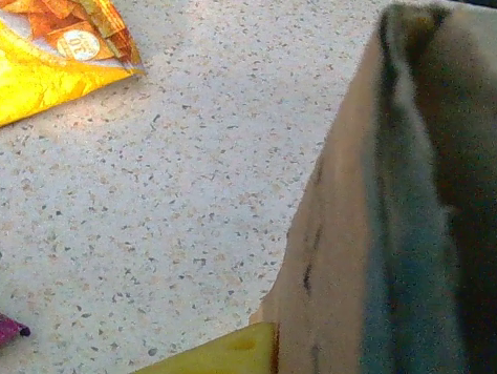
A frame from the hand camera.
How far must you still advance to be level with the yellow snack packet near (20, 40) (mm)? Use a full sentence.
The yellow snack packet near (20, 40) lies ahead of the gripper tips, along the gripper axis, by 153 mm.

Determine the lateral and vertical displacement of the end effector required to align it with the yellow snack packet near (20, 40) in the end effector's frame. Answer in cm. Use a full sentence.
In the end effector's frame, pointing the fingers straight at the yellow snack packet near (20, 40) calls for a shift of 13.9 cm to the left and 5.0 cm up.

